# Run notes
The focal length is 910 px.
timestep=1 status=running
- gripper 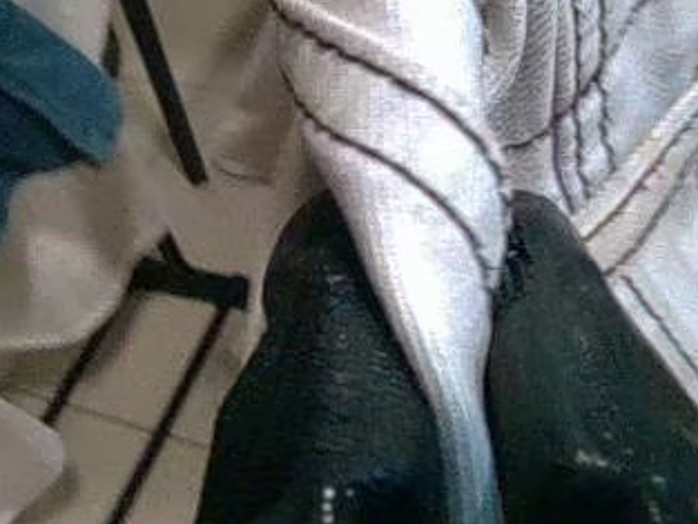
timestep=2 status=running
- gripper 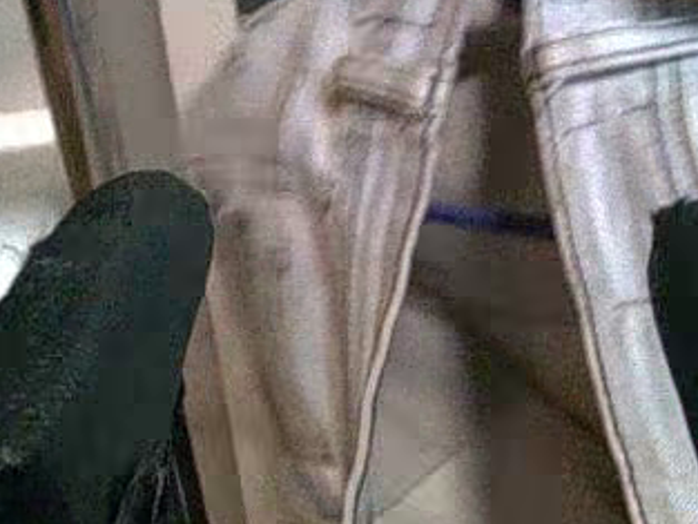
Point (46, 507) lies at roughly 6.5 centimetres from the camera.
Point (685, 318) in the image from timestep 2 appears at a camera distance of 9.3 centimetres.
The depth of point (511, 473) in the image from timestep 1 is 6.4 centimetres.
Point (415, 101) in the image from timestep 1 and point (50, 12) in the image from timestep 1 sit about 69.9 centimetres from each other.
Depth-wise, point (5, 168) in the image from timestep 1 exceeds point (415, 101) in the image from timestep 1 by 62.9 centimetres.
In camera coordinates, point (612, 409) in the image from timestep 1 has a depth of 6.2 centimetres.
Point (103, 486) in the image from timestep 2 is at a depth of 7.1 centimetres.
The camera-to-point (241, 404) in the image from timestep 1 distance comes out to 6.9 centimetres.
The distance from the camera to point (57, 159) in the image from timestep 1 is 70.4 centimetres.
